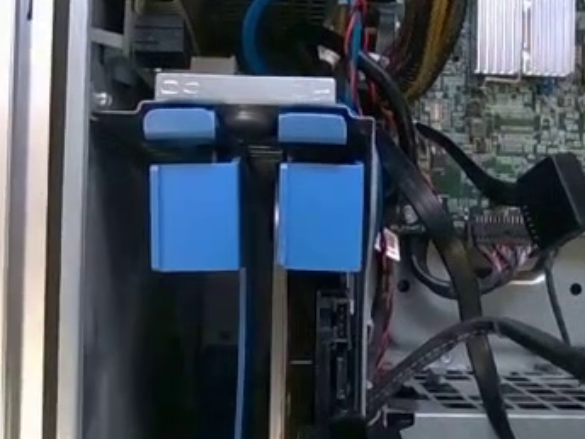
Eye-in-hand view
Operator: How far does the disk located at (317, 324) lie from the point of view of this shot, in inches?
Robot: Maybe 6.6 inches.
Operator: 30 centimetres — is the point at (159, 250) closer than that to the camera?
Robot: yes
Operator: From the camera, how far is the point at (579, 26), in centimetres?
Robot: Roughly 30.4 centimetres.
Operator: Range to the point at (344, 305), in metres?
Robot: Somewhere near 0.168 metres.
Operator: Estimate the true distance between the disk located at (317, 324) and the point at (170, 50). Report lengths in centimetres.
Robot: About 8.2 centimetres.
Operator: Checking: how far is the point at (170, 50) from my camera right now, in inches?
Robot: Looks like 7.1 inches.
